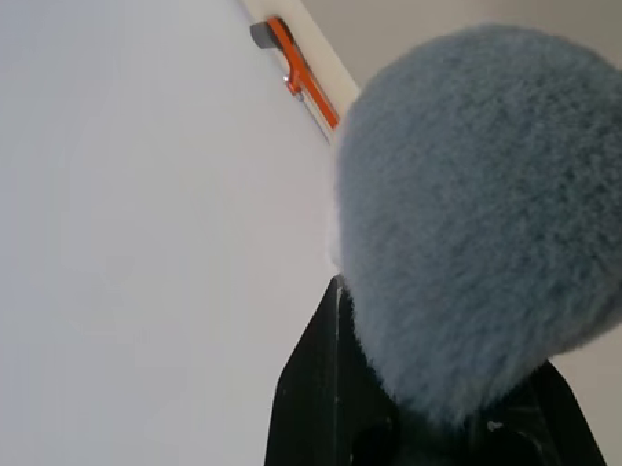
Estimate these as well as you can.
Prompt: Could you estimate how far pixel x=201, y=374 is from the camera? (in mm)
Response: roughly 529 mm

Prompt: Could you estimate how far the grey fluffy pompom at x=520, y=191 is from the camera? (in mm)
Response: roughly 57 mm

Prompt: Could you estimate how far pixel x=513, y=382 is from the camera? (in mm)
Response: roughly 60 mm

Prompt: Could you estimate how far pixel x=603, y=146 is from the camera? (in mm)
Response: roughly 58 mm

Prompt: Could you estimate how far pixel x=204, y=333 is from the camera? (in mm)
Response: roughly 536 mm

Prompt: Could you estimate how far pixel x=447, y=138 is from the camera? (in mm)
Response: roughly 61 mm

